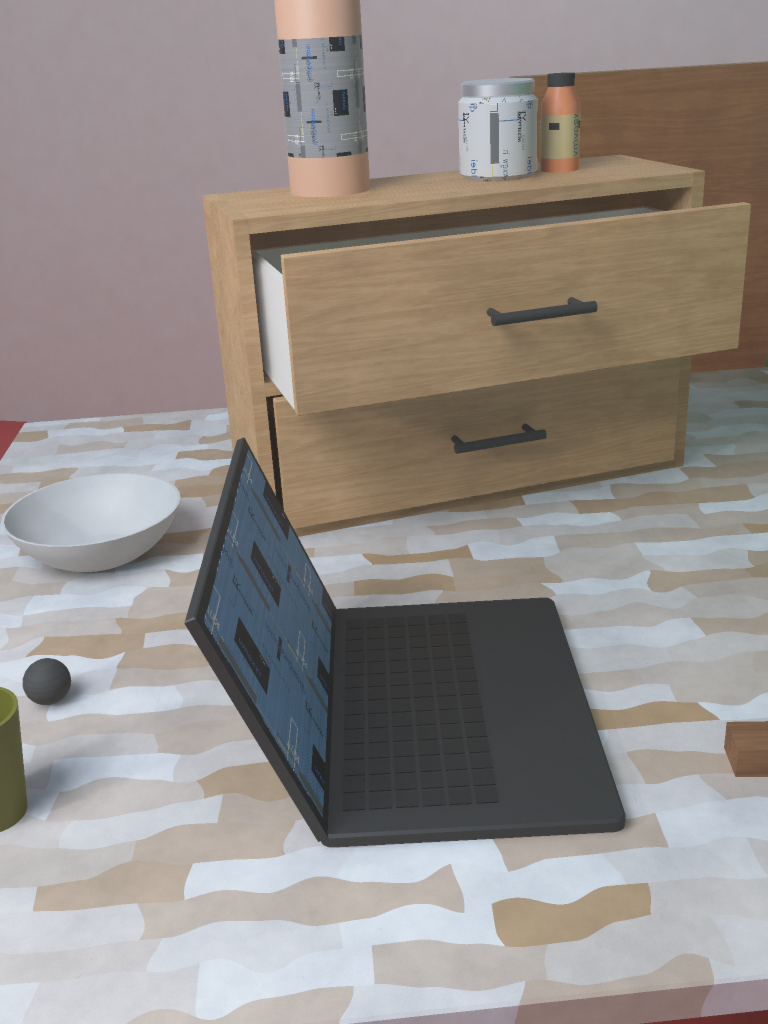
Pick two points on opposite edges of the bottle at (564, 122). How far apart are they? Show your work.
Physical size ≈ 4.2 cm
Edge pixels: (541, 122), (579, 123)
Size in the image = √((579 − 541)² + (123 − 122)²) = 38 px
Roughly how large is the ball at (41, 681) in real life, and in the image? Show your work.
Physical size ≈ 3.9 cm
Edge pixels: (22, 681), (70, 681)
Size in the image = 70 − 22 = 48 px
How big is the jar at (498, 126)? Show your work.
Physical size ≈ 10.4 cm
Edge pixels: (498, 78), (498, 180)
Size in the image = 180 − 78 = 102 px
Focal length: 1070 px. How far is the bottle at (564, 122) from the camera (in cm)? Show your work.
Distance = focal length × physical size ÷ size in the image = 1070 × 4.2 ÷ 38 = 118.3 cm
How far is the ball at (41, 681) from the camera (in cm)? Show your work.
Distance = focal length × physical size ÷ size in the image = 1070 × 3.9 ÷ 48 = 86.9 cm
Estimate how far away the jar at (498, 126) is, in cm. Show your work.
Distance = focal length × physical size ÷ size in the image = 1070 × 10.4 ÷ 102 = 109.1 cm
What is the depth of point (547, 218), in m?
1.208
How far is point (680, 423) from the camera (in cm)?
128.7
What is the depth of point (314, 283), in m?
0.960
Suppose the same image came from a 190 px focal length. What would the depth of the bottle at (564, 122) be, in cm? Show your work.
Distance = focal length × physical size ÷ size in the image = 190 × 4.2 ÷ 38 = 21.0 cm
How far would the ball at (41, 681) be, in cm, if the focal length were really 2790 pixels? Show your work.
Distance = focal length × physical size ÷ size in the image = 2790 × 3.9 ÷ 48 = 226.7 cm
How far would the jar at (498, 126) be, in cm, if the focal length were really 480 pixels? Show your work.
Distance = focal length × physical size ÷ size in the image = 480 × 10.4 ÷ 102 = 48.9 cm
